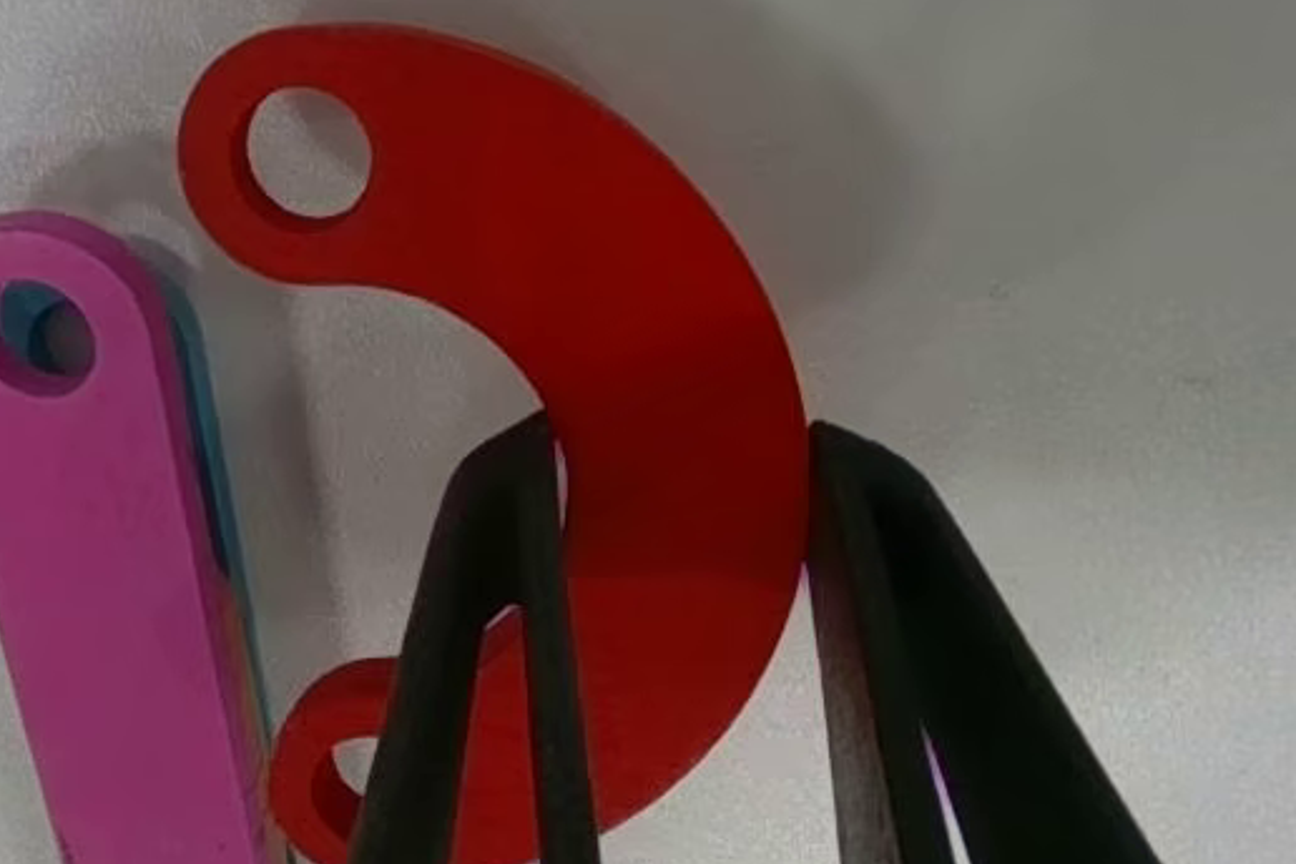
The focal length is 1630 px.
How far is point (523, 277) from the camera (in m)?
0.12
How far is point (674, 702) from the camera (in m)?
0.13
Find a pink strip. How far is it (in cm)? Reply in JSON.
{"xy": [109, 659], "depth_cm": 14.5}
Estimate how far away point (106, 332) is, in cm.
12.7
